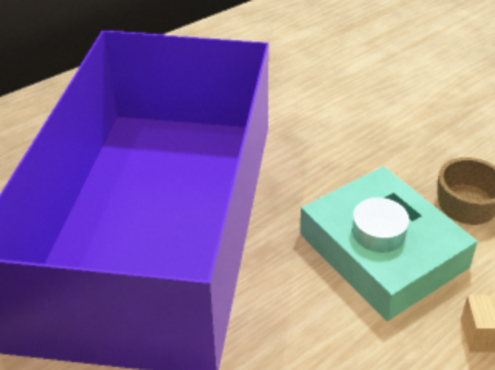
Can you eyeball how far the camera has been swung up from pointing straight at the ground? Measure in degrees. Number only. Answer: 47
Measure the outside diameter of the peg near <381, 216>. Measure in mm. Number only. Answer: 46
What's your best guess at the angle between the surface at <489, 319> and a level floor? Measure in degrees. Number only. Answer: 2
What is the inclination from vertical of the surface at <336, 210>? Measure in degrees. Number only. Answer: 90
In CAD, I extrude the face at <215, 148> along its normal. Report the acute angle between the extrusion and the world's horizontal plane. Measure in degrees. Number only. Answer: 90
